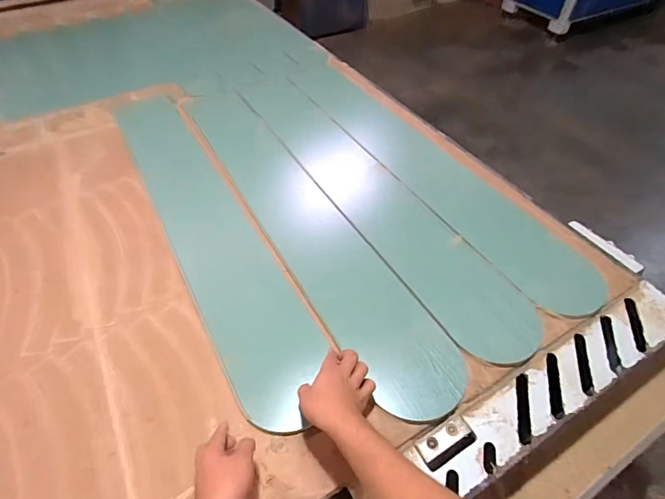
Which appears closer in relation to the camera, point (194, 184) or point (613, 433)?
point (613, 433)

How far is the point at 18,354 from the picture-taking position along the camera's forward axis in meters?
0.751

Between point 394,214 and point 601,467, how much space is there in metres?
0.659

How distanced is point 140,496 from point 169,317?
0.311 m

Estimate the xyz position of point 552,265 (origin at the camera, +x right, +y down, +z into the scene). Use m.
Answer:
(0.536, 0.039, 0.955)

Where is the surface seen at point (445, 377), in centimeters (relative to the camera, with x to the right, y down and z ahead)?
(19.9, 22.5, 69.0)

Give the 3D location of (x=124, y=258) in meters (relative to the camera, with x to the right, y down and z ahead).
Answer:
(-0.478, 0.021, 0.898)

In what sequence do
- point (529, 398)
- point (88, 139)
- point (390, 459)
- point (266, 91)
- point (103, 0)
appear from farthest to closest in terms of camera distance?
point (103, 0), point (266, 91), point (88, 139), point (529, 398), point (390, 459)

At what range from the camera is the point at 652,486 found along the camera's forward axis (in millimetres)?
1304

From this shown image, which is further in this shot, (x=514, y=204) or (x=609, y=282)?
(x=514, y=204)

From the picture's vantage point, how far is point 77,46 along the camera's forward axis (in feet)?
6.718

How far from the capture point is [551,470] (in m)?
0.722

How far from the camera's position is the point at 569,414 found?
0.664 metres

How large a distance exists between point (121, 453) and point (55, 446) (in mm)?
113

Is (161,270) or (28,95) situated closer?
(161,270)

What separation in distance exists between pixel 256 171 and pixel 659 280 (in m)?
2.201

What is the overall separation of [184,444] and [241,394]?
0.378 ft

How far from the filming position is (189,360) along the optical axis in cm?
72.9

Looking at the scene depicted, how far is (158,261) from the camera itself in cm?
88.6

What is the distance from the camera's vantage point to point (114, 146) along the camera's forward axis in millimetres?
1166

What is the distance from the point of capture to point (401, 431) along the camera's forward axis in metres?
0.634

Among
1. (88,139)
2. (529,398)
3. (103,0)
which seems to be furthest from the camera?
(103,0)

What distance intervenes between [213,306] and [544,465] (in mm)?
701
